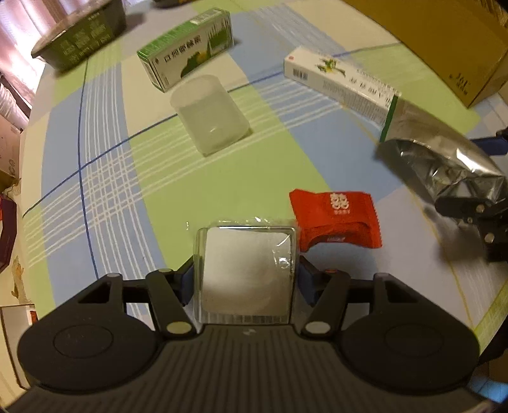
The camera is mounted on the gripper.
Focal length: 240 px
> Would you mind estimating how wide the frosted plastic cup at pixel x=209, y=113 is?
About 0.054 metres
